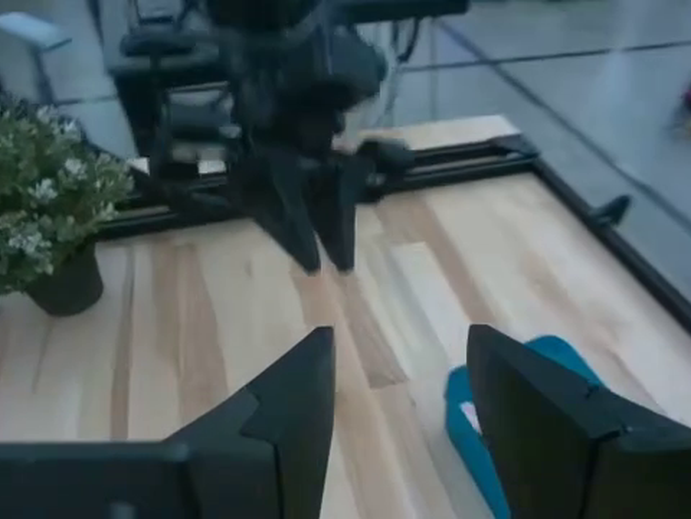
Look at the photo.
Which of the spot at (x=570, y=120) and the spot at (x=313, y=366) is at the front, depth-wise?
Answer:
Pretty sure it's the spot at (x=313, y=366).
How distant is the spot at (x=313, y=366) from the spot at (x=645, y=421) (cm)?
Answer:
Roughly 5.1cm in a straight line.
Give an estimate of the distance between the spot at (x=415, y=313) and the spot at (x=674, y=152). Report lengths in cm.
Answer:
My estimate is 272.0cm.
